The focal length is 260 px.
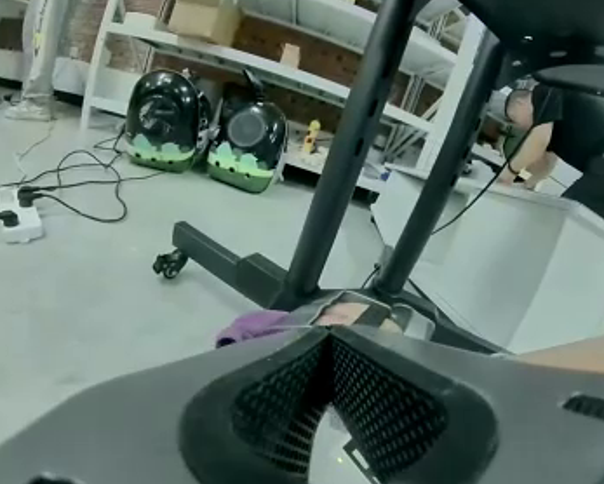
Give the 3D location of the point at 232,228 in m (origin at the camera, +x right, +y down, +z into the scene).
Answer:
(-0.222, -0.039, 0.828)

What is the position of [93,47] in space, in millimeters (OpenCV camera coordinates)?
(-1813, -1542, 1525)

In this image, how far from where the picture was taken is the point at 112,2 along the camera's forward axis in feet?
2.994

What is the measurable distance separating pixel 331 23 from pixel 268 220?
1301mm

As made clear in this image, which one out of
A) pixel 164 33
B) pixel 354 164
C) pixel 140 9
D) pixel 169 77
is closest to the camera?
pixel 354 164

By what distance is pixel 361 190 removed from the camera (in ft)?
5.955

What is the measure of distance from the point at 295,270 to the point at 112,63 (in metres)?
2.495

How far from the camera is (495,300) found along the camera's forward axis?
0.515 meters

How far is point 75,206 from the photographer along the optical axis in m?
0.620

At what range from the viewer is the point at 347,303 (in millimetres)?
257

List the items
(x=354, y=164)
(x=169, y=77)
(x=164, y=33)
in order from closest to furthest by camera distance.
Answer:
(x=354, y=164) < (x=169, y=77) < (x=164, y=33)

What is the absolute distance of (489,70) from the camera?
0.307 metres

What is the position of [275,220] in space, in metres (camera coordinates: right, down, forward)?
(-0.100, -0.082, 0.999)

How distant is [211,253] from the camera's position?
482 mm

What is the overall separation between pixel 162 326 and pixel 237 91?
155.2 cm

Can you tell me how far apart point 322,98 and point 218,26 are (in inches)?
37.59

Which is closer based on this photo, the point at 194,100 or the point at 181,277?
the point at 181,277

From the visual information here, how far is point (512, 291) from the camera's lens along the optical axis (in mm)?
472

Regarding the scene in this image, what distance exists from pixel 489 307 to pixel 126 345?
28.52 inches

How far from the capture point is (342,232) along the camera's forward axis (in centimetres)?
109.4

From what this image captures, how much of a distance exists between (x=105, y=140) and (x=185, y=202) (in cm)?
80.2

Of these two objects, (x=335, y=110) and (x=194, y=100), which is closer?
(x=194, y=100)

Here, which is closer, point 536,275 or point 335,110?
point 536,275
